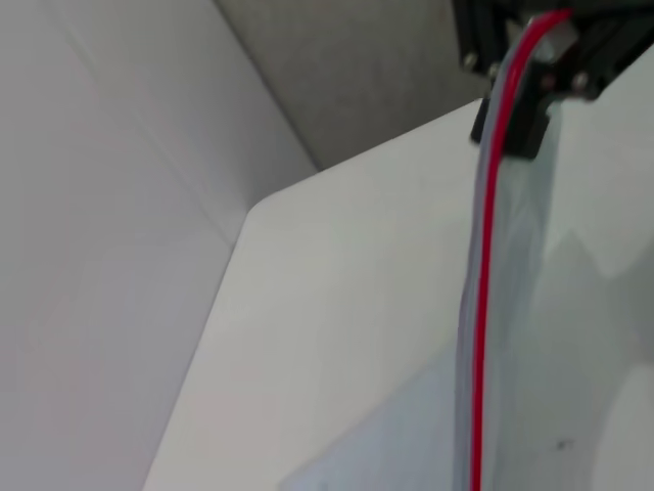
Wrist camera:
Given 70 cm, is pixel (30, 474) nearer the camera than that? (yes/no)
Yes

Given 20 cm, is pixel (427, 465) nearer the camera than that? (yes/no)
No

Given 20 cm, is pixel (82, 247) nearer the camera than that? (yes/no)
No

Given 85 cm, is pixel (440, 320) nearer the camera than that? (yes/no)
Yes

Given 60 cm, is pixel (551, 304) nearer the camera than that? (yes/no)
Yes

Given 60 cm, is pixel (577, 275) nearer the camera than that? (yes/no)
Yes

